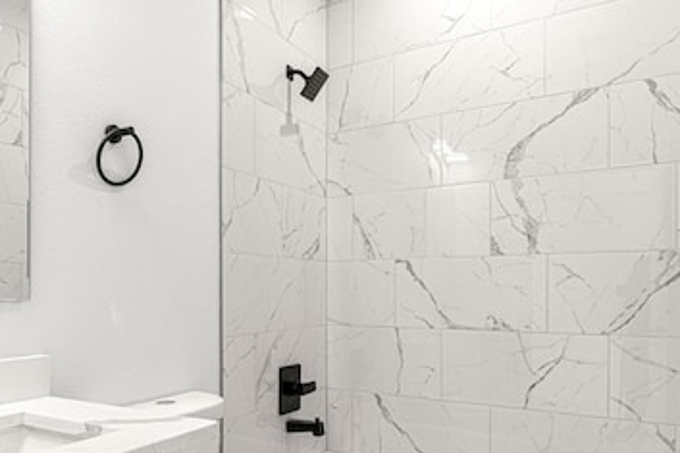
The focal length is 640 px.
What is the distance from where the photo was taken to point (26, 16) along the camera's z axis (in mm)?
1486

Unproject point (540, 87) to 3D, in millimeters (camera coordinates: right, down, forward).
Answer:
(729, -503, 2527)

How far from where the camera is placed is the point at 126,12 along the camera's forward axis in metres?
1.81

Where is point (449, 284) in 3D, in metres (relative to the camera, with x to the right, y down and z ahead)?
(0.43, 0.24, 2.61)

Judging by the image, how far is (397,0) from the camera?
2.83 metres

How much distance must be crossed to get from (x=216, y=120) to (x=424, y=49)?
3.29 feet

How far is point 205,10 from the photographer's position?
2.18 m

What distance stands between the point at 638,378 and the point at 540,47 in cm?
125

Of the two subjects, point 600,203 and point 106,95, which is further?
point 600,203

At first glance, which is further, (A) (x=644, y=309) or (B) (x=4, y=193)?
(A) (x=644, y=309)

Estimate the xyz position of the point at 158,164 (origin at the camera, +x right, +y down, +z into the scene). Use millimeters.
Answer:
(-548, -184, 1906)

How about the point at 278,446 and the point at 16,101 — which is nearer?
the point at 16,101

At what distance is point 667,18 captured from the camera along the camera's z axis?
2.37 meters

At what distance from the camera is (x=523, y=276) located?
2.49 m

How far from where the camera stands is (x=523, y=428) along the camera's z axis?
8.00 feet

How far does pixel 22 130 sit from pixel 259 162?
1049 mm

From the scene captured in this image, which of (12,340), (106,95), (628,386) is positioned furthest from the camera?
(628,386)

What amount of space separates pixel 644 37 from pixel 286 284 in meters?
1.53

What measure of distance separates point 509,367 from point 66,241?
169cm

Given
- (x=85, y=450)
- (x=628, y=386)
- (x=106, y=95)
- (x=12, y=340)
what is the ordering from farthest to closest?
1. (x=628, y=386)
2. (x=106, y=95)
3. (x=12, y=340)
4. (x=85, y=450)

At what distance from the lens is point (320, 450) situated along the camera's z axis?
8.99 ft

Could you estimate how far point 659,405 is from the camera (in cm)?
226

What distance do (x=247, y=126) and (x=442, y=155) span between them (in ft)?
2.65
